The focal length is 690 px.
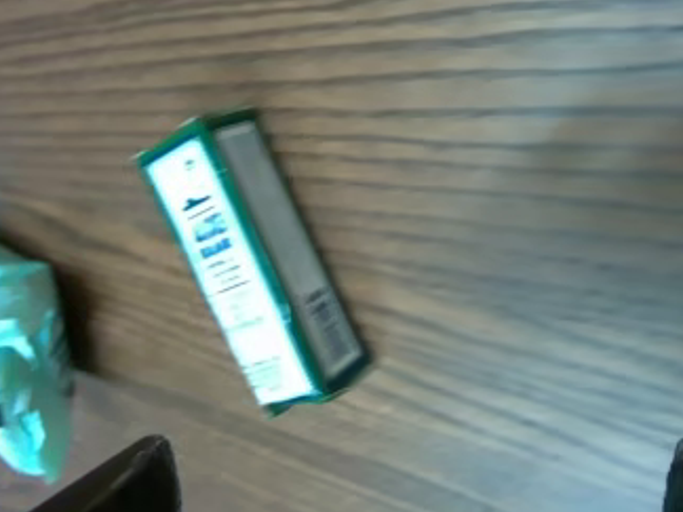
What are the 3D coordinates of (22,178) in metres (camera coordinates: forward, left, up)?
(0.294, 0.129, 0.032)

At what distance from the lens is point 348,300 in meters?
0.23

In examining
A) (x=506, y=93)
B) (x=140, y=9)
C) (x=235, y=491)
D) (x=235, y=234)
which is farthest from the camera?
(x=235, y=491)

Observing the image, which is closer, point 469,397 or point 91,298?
point 469,397

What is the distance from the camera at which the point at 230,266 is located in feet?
0.69

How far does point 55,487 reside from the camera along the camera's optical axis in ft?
1.21

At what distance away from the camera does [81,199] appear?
28.0 cm

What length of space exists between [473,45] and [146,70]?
0.12m

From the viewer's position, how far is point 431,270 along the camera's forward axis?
0.21 metres

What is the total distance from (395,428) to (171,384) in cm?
10.2

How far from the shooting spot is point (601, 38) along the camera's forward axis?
158mm

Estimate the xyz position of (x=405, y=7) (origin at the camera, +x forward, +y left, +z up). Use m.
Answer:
(0.182, -0.018, 0.067)

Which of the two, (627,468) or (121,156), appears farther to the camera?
(121,156)

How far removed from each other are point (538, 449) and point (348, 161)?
0.11 metres

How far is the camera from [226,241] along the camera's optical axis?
20.9 cm

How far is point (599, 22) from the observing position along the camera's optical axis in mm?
157

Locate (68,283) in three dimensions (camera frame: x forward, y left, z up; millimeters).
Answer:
(302, 113, -11)

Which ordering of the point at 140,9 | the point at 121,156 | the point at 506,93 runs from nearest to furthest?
the point at 506,93, the point at 140,9, the point at 121,156

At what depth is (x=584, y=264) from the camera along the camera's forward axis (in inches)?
7.10

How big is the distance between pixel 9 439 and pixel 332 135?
0.569 feet

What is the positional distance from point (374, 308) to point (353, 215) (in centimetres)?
3.1

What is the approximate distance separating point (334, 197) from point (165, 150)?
0.05m

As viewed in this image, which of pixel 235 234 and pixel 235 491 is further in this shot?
pixel 235 491
